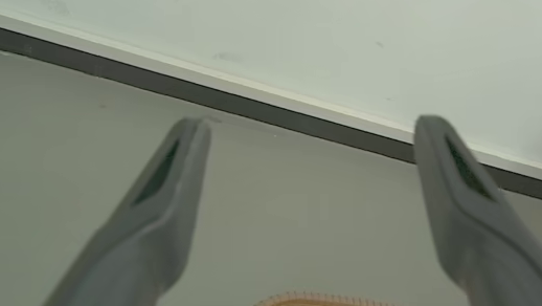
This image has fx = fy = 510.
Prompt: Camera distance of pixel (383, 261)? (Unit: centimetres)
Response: approx. 71.1 centimetres

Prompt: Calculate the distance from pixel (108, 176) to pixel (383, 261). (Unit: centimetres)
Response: approx. 38.6 centimetres

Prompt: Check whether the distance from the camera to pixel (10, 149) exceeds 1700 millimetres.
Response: no

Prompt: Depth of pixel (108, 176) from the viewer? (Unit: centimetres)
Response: approx. 68.7 centimetres

